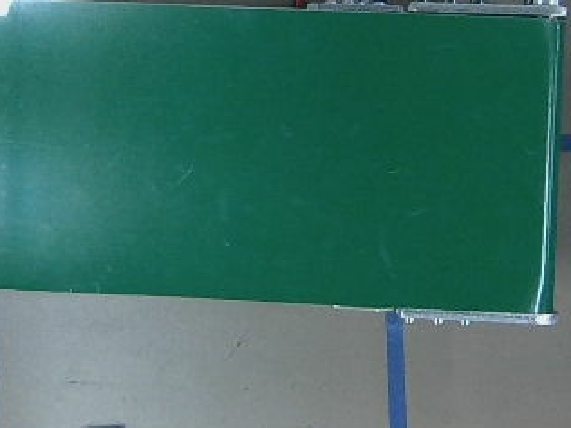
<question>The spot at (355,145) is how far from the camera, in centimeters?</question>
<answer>roughly 42.8 cm</answer>
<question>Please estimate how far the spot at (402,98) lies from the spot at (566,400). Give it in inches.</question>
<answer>roughly 8.5 in</answer>
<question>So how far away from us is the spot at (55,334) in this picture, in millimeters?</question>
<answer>roughly 519 mm</answer>
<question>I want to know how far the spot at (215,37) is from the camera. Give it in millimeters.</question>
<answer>roughly 425 mm</answer>
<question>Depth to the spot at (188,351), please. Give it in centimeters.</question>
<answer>roughly 51.6 cm</answer>
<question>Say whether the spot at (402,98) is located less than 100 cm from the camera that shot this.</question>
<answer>yes</answer>
